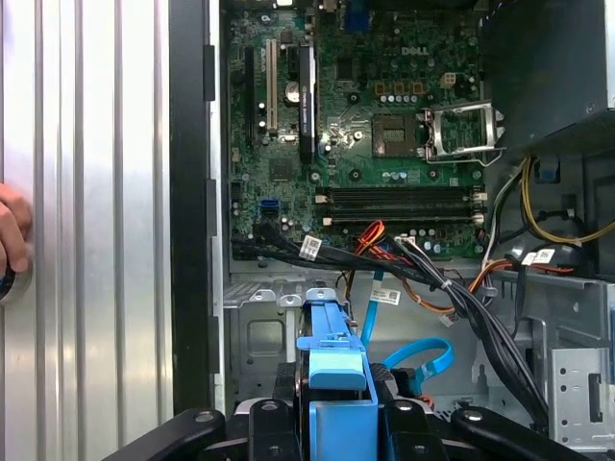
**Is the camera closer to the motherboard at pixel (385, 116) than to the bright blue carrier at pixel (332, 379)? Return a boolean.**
False

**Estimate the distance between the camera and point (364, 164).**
The distance between the lens and point (364, 164) is 36.7 centimeters.

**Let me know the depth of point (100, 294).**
The z-distance from the camera to point (100, 294) is 37.8 centimeters.

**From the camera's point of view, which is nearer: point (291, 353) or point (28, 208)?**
Of point (291, 353) and point (28, 208), the lower depth value goes to point (291, 353).

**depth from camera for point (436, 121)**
The estimated depth of point (436, 121) from the camera is 36.1 centimeters.

